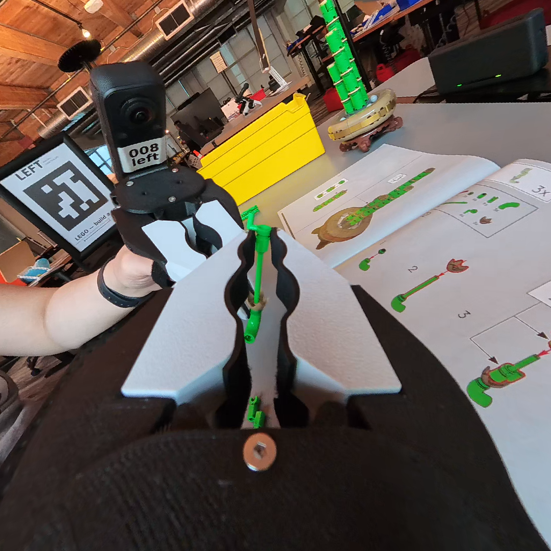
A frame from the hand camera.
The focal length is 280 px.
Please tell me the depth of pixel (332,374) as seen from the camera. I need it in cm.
I'd estimate 7.0 cm.
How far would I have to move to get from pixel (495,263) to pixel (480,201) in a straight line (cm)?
Roughly 5.5 cm in a straight line.
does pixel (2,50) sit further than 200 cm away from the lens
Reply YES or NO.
YES
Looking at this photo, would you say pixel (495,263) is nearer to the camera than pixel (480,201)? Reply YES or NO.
YES
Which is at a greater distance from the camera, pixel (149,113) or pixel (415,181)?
It's pixel (415,181).
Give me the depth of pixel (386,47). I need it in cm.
Roughly 271.2 cm.
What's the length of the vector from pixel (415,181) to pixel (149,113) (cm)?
Somewhere around 23.9 cm.
